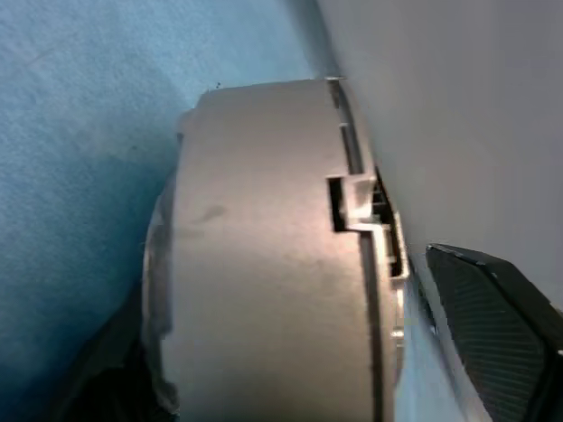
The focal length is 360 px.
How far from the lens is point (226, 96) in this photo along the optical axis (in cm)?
7.8

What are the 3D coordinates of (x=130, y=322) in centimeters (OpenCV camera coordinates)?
(-3.1, 2.3, 7.2)

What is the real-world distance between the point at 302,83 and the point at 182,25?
8.0cm

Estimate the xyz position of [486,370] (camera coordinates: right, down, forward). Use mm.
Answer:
(47, 36, 80)

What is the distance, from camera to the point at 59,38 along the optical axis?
0.290 feet

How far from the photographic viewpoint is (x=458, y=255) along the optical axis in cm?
8.9

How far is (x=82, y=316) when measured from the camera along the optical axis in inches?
3.12

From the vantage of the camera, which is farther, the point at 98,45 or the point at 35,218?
the point at 98,45

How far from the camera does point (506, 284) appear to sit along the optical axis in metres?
0.070

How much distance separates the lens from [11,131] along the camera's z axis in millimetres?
75

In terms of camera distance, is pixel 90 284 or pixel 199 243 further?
pixel 90 284

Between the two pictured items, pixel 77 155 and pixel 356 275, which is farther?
pixel 77 155

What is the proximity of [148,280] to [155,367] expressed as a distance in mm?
16

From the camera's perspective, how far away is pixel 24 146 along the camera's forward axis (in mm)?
77

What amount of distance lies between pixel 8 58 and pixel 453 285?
0.118 m

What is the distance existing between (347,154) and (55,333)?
7.1 cm

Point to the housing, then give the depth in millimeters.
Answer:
(262, 263), 59 millimeters

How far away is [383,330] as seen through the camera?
60 millimetres
